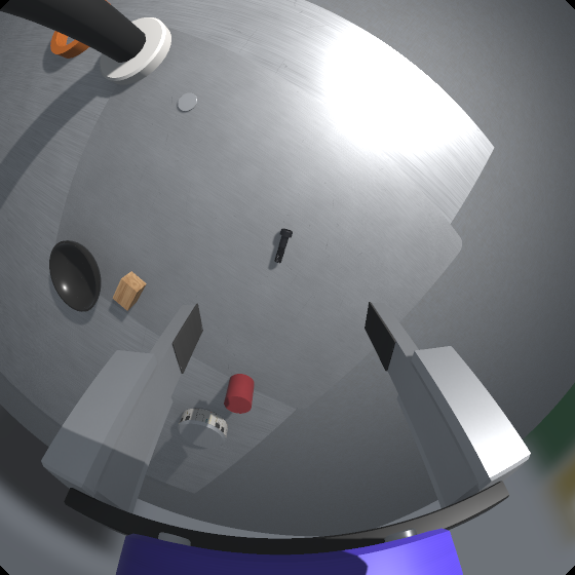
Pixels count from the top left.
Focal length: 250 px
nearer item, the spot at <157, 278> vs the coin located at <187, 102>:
The coin located at <187, 102>
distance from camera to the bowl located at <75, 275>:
10.3 inches
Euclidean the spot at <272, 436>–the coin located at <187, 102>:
63.8 inches
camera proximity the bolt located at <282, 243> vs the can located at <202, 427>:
The bolt
